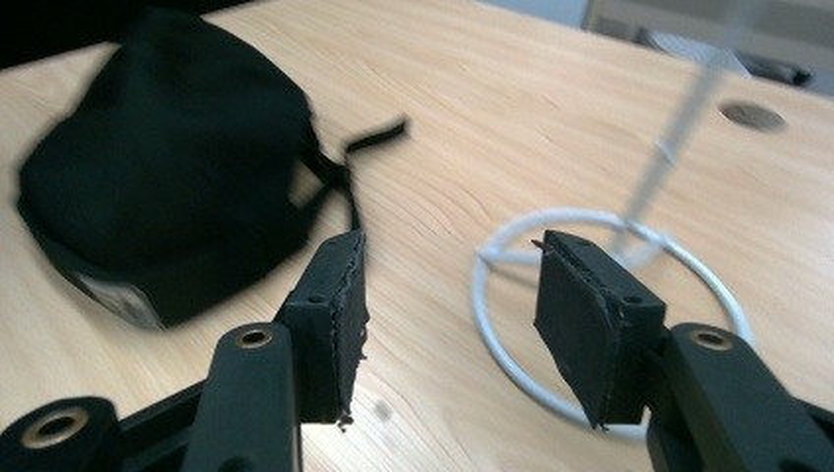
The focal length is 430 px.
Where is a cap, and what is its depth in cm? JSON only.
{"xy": [168, 185], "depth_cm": 19.3}
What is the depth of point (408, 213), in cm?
27.0
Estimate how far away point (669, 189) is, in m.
0.29
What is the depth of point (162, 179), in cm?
19.2
